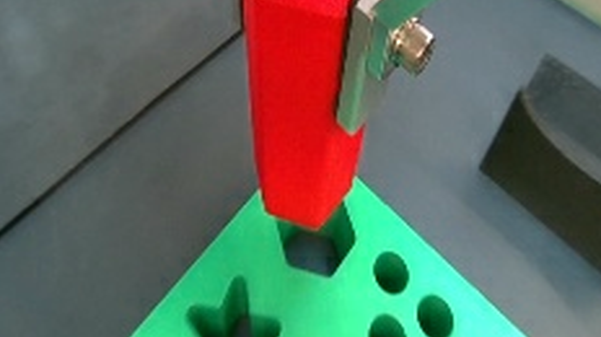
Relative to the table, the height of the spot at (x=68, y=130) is 0.022 meters.
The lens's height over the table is 0.281 meters.
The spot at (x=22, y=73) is 0.059 meters above the table.
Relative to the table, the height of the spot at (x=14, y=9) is 0.086 meters.
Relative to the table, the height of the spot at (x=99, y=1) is 0.067 meters.
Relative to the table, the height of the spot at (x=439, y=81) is 0.000 meters.
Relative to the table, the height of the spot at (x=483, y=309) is 0.051 meters.
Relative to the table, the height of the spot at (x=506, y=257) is 0.000 meters.
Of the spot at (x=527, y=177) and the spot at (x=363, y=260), the spot at (x=363, y=260) is higher.
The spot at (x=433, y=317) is 0.034 meters above the table.
